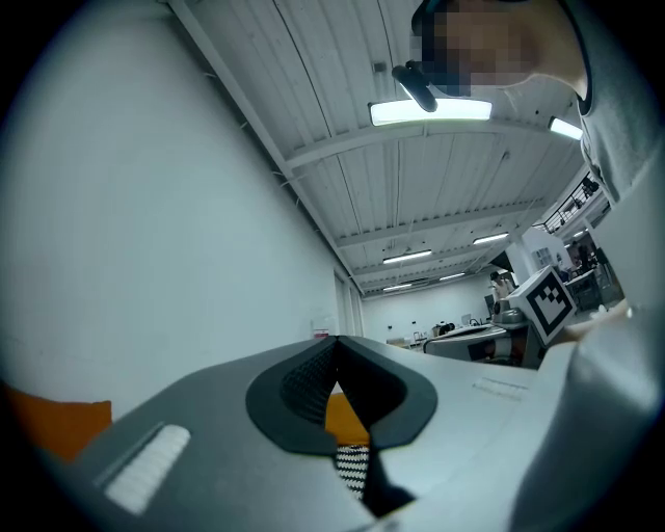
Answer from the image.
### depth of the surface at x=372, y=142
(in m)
1.257

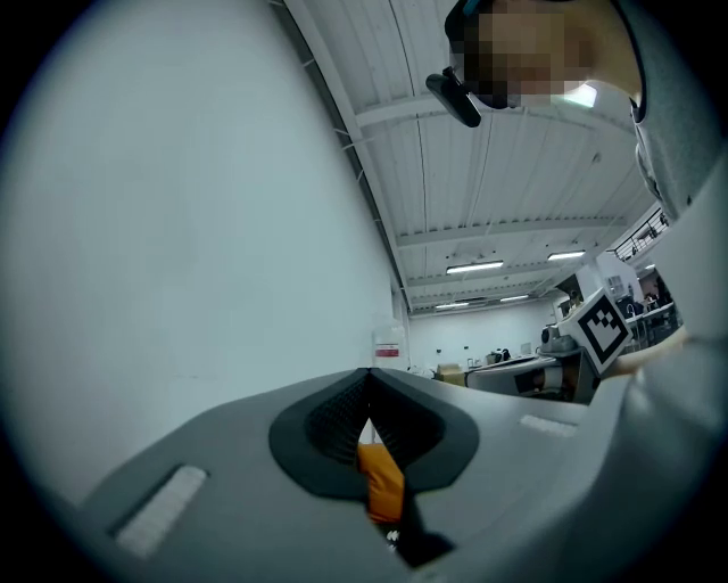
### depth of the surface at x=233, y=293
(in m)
0.347

